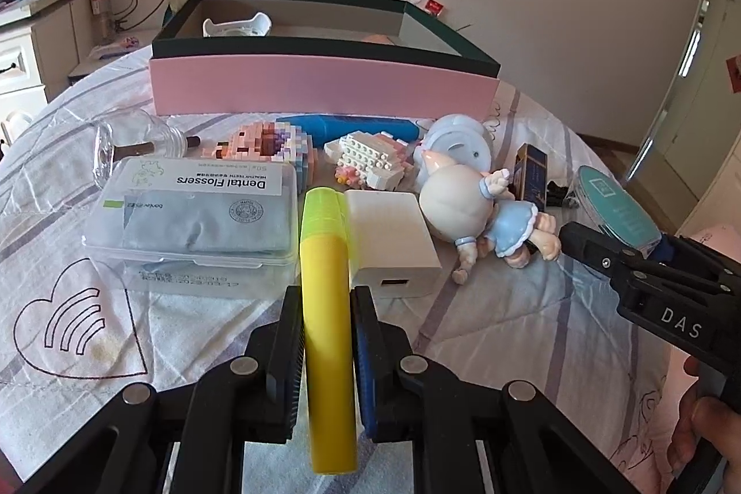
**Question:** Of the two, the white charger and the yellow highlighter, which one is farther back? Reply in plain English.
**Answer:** Of the pair the white charger and the yellow highlighter, the one farther out is the white charger.

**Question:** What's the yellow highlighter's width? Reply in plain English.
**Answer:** To fit around the yellow highlighter, the fingers should spread 1.3 cm.

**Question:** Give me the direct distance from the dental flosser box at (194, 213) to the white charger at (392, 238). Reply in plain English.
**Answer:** Between the dental flosser box and the white charger, the distance is 8.3 cm.

